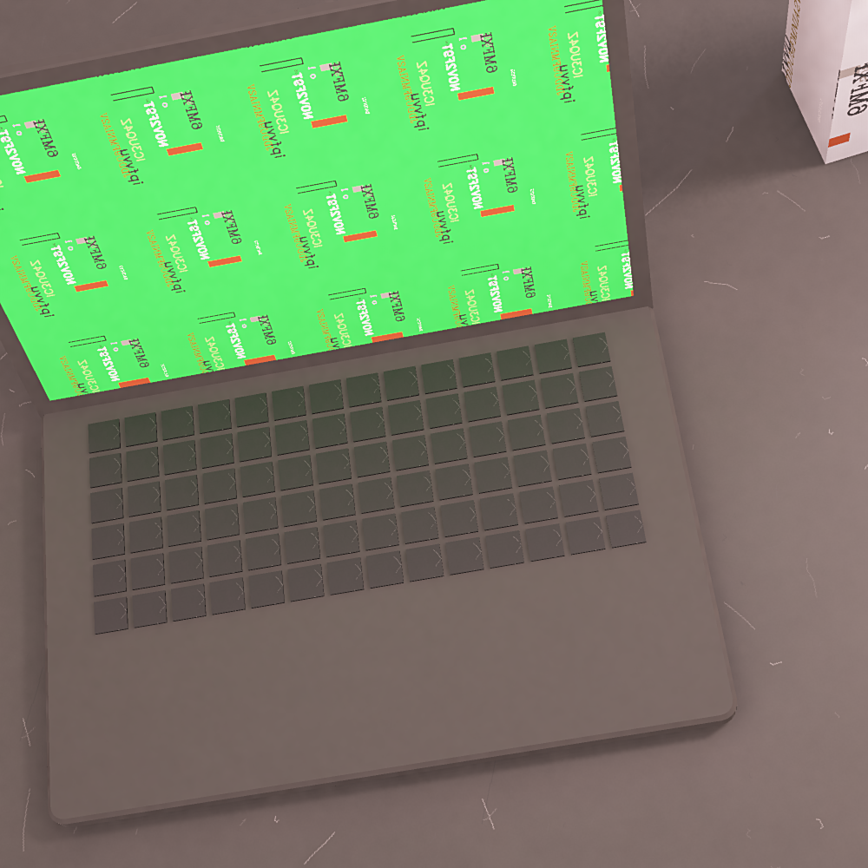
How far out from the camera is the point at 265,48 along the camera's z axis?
2.085ft

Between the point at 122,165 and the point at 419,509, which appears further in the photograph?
the point at 419,509

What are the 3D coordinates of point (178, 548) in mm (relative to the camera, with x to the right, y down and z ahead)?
(-123, 55, 737)

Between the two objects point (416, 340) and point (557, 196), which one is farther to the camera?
point (416, 340)

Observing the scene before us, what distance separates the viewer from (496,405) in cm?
74.3

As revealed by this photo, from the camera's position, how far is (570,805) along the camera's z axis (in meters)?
0.673

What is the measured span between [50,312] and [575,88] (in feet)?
0.885

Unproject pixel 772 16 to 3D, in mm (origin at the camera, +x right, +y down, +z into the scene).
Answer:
(184, -227, 829)

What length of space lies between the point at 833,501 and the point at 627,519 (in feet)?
0.317

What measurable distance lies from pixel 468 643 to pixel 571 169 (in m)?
0.220

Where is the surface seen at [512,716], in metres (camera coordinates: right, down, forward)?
(0.035, 0.126, 0.680)

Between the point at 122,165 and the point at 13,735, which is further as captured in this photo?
the point at 13,735

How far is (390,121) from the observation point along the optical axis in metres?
0.666

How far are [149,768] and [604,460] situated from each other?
254 millimetres

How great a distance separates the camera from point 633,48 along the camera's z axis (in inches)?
32.81

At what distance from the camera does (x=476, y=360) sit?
0.754 m

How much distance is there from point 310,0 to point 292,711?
41.8cm

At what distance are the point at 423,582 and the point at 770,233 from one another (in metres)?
0.253

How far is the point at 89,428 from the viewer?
76.9 cm

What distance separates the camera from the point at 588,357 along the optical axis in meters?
0.746

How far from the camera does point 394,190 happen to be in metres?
0.692
